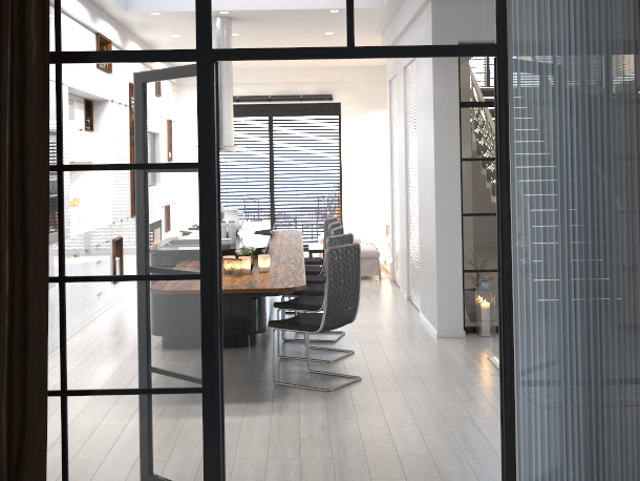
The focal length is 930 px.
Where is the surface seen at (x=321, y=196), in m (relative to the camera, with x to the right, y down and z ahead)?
(0.03, -0.80, 17.06)

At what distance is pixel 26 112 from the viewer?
3.89 m

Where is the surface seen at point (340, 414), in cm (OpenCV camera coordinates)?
(13, 111, 609)

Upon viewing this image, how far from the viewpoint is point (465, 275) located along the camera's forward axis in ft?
28.8

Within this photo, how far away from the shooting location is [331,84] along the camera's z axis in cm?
1668

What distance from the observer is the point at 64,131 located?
14.0 feet

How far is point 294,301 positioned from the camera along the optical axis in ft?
26.0

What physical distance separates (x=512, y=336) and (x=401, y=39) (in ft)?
4.82

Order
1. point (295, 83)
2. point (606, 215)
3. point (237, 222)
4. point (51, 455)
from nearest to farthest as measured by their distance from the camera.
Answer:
point (606, 215), point (51, 455), point (237, 222), point (295, 83)

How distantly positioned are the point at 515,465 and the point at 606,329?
31.2 inches

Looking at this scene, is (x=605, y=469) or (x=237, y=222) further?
(x=237, y=222)

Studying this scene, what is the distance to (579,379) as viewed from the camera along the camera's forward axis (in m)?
4.12

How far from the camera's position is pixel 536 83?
13.2ft

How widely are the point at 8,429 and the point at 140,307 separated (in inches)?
30.0

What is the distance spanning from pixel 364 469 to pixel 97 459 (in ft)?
4.67

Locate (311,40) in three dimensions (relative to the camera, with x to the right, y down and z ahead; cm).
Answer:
(-4, -93, 425)

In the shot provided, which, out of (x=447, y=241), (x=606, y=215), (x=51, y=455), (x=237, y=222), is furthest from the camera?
(x=237, y=222)

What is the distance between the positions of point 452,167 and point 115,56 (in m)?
4.79

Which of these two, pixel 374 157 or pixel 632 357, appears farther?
pixel 374 157

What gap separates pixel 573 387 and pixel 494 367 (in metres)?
3.28

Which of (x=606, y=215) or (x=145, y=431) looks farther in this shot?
(x=145, y=431)

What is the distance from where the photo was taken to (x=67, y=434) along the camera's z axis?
4.37m

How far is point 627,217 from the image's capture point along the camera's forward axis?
4.10m
